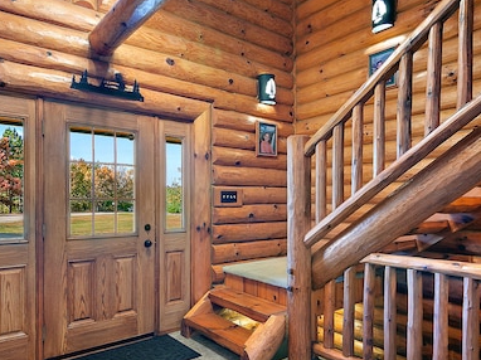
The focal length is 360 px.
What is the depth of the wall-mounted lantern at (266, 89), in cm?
428.5
